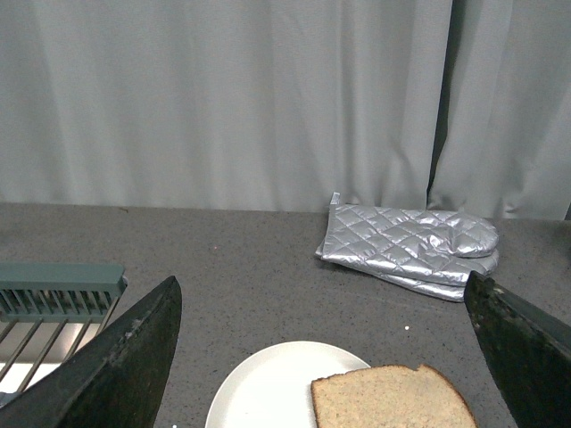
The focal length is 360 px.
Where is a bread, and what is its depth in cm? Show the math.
Pixel: (393, 399)
Endpoints: (312, 396), (461, 396)
Apparent size = 461 - 312 = 149 px
True size ≈ 13.5 cm
Distance from the camera = focal length * true size / apparent size = 360 * 13.5 / 149 = 32.6 cm
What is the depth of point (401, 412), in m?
0.314
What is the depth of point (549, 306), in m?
0.475
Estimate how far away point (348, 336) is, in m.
0.422
